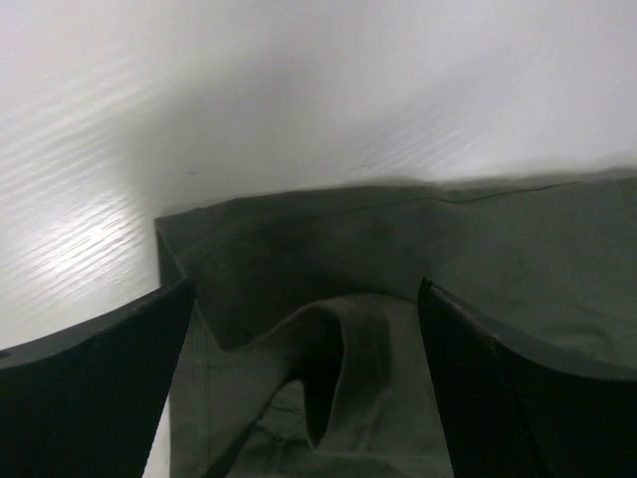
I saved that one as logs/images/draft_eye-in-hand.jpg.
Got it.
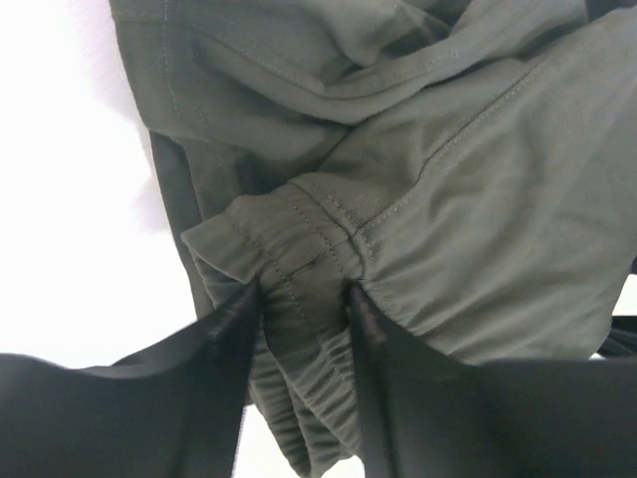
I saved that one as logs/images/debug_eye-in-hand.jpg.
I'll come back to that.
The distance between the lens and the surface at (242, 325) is 109 mm.
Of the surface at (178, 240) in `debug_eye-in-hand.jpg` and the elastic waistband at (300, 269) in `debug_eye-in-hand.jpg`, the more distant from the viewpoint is the surface at (178, 240) in `debug_eye-in-hand.jpg`.
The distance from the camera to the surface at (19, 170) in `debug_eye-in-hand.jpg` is 135 mm.
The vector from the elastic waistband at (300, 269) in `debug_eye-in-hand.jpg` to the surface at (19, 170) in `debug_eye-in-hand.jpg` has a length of 105 mm.
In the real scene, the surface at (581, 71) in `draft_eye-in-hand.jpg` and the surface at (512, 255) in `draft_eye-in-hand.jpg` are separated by 98 mm, point to point.
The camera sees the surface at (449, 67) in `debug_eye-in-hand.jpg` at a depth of 141 mm.
